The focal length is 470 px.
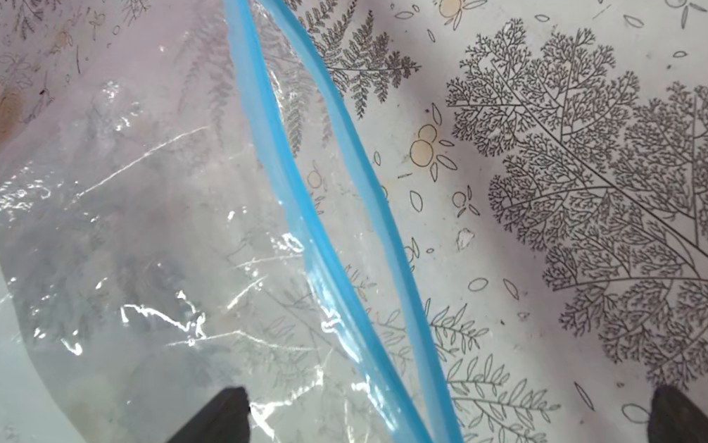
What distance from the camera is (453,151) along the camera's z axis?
0.584 ft

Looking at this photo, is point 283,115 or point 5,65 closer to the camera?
point 283,115

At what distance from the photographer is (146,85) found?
295 mm

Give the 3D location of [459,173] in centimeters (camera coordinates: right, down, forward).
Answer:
(4.1, -1.7, 17.6)

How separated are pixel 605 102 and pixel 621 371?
0.081 metres

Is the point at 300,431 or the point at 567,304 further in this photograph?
the point at 300,431

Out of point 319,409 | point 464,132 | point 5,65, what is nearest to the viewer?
point 464,132

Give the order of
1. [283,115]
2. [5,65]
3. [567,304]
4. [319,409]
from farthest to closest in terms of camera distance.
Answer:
[5,65], [283,115], [319,409], [567,304]

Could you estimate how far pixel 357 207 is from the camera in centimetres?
20.1

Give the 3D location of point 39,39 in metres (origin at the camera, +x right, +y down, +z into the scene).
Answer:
(-0.219, -0.125, 0.375)

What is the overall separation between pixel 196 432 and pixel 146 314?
0.185m

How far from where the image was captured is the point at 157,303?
0.260m

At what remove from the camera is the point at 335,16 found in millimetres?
221

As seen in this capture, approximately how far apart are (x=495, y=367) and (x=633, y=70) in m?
0.105

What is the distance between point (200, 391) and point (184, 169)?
0.100m

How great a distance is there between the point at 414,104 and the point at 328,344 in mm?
96

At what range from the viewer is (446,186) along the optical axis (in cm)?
17.8

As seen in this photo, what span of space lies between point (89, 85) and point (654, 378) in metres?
0.342

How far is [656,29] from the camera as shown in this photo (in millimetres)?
138

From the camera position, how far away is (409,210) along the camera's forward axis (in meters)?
0.186

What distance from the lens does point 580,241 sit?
0.485 ft

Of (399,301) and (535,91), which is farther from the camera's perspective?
(399,301)

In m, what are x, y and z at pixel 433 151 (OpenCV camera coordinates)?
(0.032, -0.026, 0.183)
